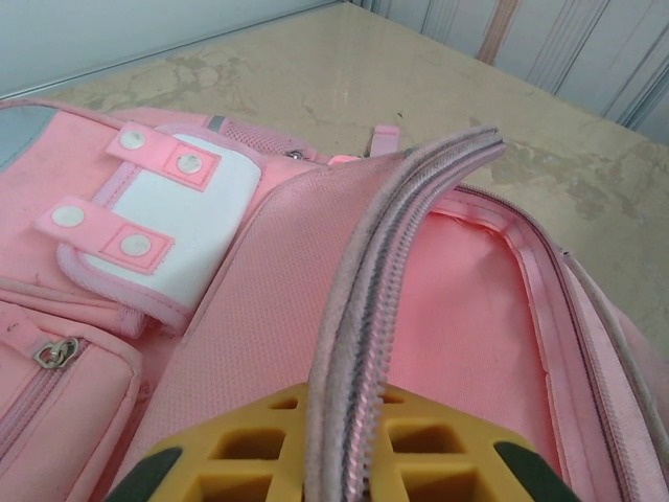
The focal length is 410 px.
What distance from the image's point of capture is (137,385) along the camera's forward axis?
178 millimetres

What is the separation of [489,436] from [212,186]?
192mm

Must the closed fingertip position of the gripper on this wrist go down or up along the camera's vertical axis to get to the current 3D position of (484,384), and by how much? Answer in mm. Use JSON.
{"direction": "down", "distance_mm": 26}

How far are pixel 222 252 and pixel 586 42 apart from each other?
1.939 ft

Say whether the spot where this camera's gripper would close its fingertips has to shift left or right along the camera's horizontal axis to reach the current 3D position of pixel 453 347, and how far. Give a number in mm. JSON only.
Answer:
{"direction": "right", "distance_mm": 57}

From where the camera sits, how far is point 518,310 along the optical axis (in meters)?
0.195

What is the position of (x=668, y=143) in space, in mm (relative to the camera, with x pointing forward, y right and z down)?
(539, 452, -140)

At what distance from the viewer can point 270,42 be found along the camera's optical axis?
0.531 meters

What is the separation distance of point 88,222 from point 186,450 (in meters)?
0.170

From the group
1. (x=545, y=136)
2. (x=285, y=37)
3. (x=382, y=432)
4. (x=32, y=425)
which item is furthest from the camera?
(x=285, y=37)

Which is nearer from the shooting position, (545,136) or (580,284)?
(580,284)

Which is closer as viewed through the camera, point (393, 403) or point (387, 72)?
point (393, 403)

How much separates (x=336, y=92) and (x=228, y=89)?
0.121 m

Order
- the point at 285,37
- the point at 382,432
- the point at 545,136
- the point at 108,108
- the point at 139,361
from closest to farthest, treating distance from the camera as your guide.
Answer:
the point at 382,432 → the point at 139,361 → the point at 108,108 → the point at 545,136 → the point at 285,37

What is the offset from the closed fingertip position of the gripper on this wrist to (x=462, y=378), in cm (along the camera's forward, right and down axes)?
(8.9, 5.9, 2.4)

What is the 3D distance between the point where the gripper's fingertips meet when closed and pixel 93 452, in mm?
126

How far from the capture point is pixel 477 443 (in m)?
0.062

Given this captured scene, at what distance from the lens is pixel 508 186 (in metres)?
0.394

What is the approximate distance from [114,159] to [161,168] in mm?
31

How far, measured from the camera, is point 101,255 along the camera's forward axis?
19.0 cm

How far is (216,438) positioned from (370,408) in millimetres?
26

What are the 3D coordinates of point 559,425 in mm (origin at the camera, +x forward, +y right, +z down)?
(151, 86, 66)

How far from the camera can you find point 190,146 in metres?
0.235

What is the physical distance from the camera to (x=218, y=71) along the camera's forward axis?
0.466 metres

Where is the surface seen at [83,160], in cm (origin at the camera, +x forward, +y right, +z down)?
(22.7, -13.9, -4.9)

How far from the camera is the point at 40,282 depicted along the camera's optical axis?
0.633 ft

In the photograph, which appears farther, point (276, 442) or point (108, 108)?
point (108, 108)
